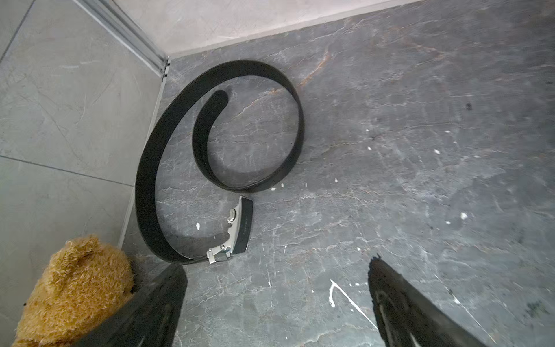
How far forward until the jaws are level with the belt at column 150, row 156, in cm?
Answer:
26.1
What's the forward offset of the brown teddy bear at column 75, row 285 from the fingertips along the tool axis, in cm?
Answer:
8.0
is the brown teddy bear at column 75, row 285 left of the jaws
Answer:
Yes.
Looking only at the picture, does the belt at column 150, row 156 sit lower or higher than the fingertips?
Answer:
Higher.
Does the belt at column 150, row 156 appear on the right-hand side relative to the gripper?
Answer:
No.
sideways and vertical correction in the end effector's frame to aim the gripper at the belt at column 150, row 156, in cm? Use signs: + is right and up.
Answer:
(-22.9, -5.4)
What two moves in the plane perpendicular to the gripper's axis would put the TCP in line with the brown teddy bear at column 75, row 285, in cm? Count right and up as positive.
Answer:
(-23.2, -12.6)
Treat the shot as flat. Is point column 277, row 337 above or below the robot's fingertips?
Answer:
Below.
